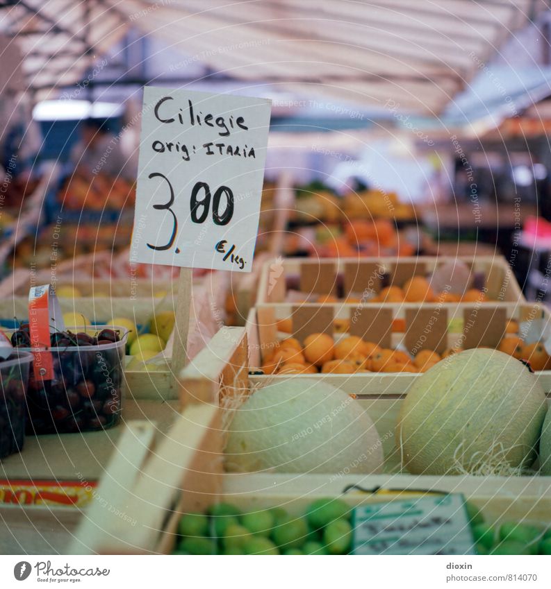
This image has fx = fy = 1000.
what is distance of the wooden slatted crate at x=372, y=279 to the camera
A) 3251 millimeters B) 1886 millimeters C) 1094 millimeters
B) 1886 millimeters
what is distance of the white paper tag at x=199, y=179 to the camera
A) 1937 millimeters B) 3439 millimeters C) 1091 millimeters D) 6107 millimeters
C) 1091 millimeters
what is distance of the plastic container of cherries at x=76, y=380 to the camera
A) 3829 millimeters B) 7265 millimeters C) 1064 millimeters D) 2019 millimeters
C) 1064 millimeters
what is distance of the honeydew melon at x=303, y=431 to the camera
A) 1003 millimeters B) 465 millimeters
A) 1003 millimeters
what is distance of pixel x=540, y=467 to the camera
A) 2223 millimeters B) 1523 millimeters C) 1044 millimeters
C) 1044 millimeters
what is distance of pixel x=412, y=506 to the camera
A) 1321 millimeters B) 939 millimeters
B) 939 millimeters
